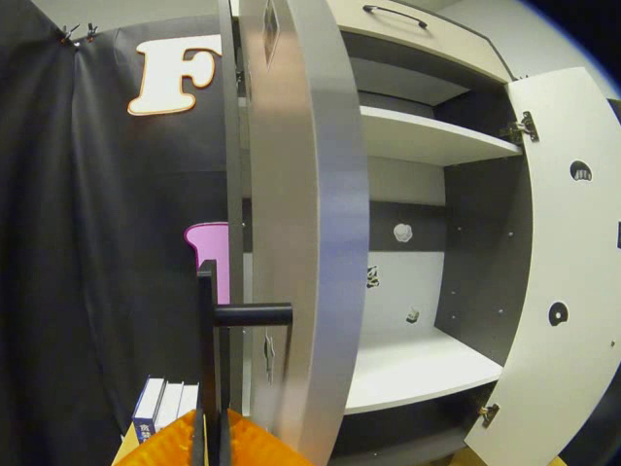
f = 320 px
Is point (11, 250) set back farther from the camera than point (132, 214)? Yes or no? no
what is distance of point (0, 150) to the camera Estimated at 31.6 cm.
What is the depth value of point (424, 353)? Looks like 52.1 cm.
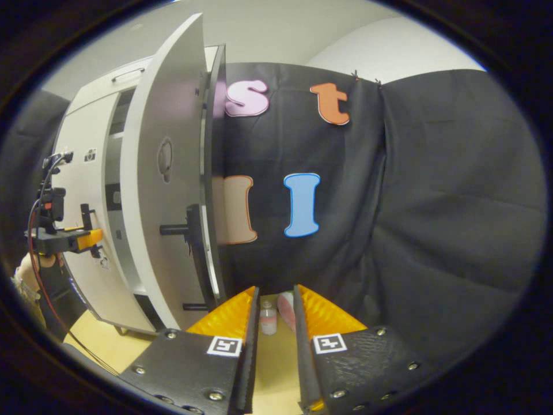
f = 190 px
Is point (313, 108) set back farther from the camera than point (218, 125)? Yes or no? yes
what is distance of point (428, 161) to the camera Estimated at 44.1 cm.
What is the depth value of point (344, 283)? Looks like 78.8 cm.
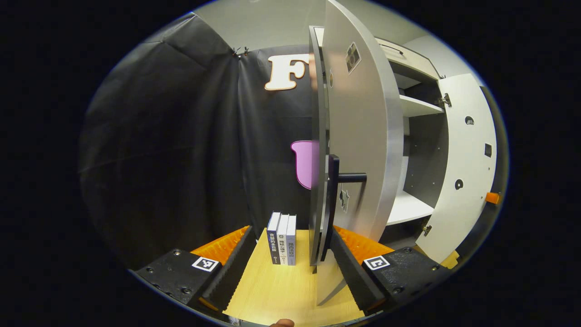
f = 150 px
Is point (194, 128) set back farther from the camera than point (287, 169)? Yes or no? no
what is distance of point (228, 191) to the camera Estimated at 60.1 cm.
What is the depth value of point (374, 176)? Looks like 11.0 cm.
